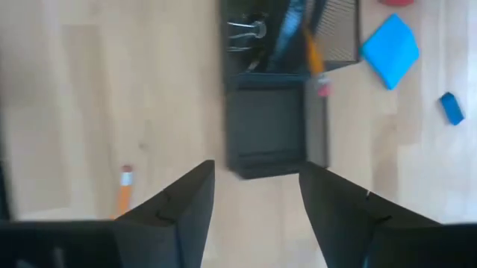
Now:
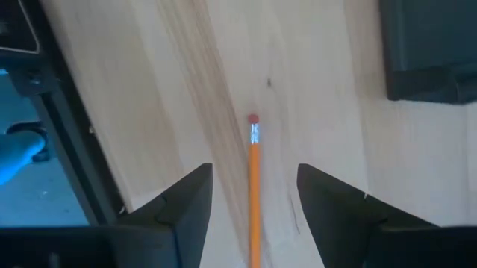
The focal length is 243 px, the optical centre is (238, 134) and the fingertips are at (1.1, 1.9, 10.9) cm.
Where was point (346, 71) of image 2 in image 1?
[198, 145]
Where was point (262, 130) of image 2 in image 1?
[131, 177]
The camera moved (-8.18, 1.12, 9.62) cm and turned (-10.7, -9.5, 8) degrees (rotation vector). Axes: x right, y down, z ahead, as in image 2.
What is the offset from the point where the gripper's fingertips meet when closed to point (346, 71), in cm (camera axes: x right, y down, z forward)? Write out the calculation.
Match in image 1: (198, 145)
Lens distortion: small
With the camera's turn undone = (198, 145) rotated by (10.7, 9.5, -8) degrees = (237, 102)
Shift in x = 237 − 346 = -109 px
Pixels from centre = 237 − 238 = -1 px
Depth = (focal length × move right − pixels from centre × move ahead) ÷ shift = (243 × (-8.18) − (-1) × 9.62) ÷ (-109) = (-1987.74 − (-9.62)) ÷ (-109) = -1978.12 ÷ (-109) = 18.1 cm
Right of the camera = (x − centre x) × depth ÷ focal length = (346 − 238) × 18.1 ÷ 243 = 8.0 cm
Down from the camera = (y − centre y) × depth ÷ focal length = (71 − 134) × 18.1 ÷ 243 = -4.7 cm
From the fingertips = (right, down, depth) − fingertips = (8.0, -4.7, 18.1) − (1.1, 1.9, 10.9) = (6.9, -6.6, 7.2) cm
Between the fingers? no
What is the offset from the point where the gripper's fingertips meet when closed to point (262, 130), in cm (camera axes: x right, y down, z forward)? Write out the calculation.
Match in image 1: (131, 177)
Lens distortion: small
With the camera's turn undone = (131, 177) rotated by (10.7, 9.5, -8) degrees = (181, 141)
Shift in x = 181 − 262 = -81 px
Pixels from centre = 181 − 238 = -57 px
Depth = (focal length × move right − pixels from centre × move ahead) ÷ shift = (243 × (-8.18) − (-57) × 9.62) ÷ (-81) = (-1987.74 − (-548.34)) ÷ (-81) = -1439.4 ÷ (-81) = 17.8 cm
Right of the camera = (x − centre x) × depth ÷ focal length = (262 − 238) × 17.8 ÷ 243 = 1.8 cm
Down from the camera = (y − centre y) × depth ÷ focal length = (130 − 134) × 17.8 ÷ 243 = -0.3 cm
From the fingertips = (right, down, depth) − fingertips = (1.8, -0.3, 17.8) − (1.1, 1.9, 10.9) = (0.7, -2.2, 6.9) cm
Between the fingers? no
